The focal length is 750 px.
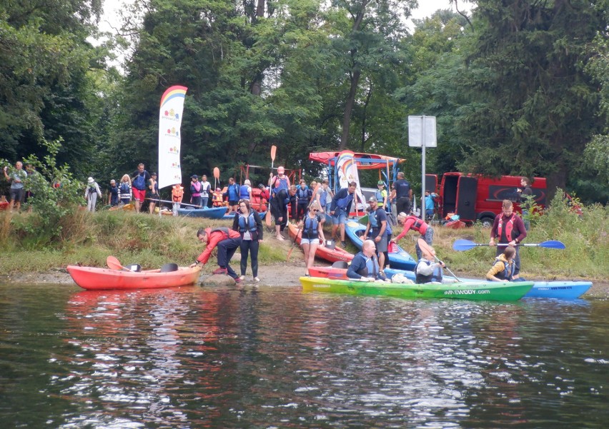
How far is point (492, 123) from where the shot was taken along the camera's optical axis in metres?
30.5

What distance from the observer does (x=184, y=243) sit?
2047 cm

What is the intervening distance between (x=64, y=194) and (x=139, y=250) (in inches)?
94.7

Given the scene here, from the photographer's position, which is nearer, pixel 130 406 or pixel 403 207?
pixel 130 406

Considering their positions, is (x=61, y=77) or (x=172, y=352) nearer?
(x=172, y=352)

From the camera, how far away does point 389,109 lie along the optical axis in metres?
48.0

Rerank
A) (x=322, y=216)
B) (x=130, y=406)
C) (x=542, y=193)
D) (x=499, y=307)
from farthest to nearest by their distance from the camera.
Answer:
(x=542, y=193) → (x=322, y=216) → (x=499, y=307) → (x=130, y=406)

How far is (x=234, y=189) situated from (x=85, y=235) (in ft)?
19.3

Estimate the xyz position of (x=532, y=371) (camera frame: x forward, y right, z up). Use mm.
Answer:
(8422, 2548, -1755)

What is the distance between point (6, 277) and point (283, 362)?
11377 mm

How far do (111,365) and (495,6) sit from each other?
84.5 feet

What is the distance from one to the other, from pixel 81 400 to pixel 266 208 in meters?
19.1

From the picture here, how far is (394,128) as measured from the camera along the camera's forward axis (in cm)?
4791

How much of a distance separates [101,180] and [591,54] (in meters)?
24.3

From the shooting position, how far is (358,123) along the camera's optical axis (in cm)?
4884

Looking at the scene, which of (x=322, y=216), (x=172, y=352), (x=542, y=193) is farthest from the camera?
(x=542, y=193)

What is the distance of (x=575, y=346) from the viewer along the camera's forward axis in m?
9.97

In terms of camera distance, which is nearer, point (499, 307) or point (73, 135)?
point (499, 307)

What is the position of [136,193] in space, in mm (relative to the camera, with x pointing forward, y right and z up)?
(24406, -5443, 693)

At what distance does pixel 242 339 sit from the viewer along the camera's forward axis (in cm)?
1023

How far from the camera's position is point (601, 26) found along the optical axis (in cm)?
2950

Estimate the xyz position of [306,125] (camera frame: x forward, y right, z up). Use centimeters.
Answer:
(3938, 9, 466)

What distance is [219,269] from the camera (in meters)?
17.6
